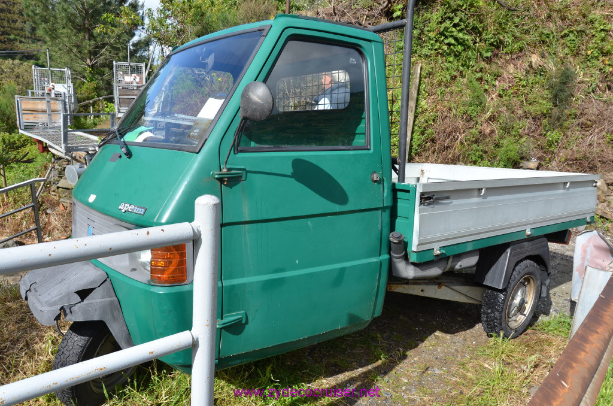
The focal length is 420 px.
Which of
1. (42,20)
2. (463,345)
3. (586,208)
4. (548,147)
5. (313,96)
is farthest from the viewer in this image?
(42,20)

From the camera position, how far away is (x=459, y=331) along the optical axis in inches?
157

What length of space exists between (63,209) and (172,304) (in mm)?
7072

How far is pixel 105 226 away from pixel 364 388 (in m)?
2.07

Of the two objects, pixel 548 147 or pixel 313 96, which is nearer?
pixel 313 96

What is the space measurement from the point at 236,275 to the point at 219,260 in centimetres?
14

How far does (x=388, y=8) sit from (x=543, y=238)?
7289 mm

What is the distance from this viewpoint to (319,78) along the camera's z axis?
2.70 metres

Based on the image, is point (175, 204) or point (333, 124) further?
point (333, 124)

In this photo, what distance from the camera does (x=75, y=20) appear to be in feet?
82.5

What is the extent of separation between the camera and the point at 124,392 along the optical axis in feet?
8.59

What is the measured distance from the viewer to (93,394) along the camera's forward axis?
252cm

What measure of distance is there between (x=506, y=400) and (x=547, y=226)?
174cm

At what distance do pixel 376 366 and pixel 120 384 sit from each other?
1.85 meters

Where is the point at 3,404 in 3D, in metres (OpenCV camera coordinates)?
(-0.83, 0.55, 1.15)

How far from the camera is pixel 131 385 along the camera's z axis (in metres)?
2.70

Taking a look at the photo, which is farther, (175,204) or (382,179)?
(382,179)

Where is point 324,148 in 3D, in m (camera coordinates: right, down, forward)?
(0.11, -0.34, 2.58)

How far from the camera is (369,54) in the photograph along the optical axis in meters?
2.82

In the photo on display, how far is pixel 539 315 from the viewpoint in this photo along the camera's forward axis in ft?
14.3

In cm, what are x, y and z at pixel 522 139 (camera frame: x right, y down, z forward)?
(441, -130, 855)

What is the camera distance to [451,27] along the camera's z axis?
8828 mm

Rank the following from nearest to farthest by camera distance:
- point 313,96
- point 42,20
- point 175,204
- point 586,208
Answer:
1. point 175,204
2. point 313,96
3. point 586,208
4. point 42,20
